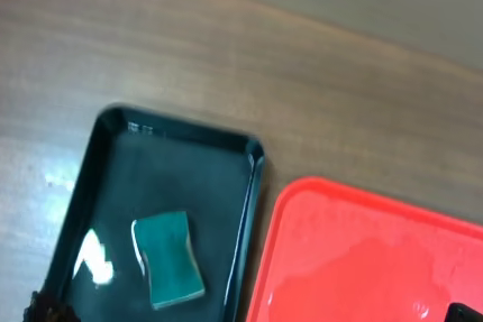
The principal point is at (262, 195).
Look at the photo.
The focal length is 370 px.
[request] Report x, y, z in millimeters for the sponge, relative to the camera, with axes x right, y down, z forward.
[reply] [-94, 66, 370]
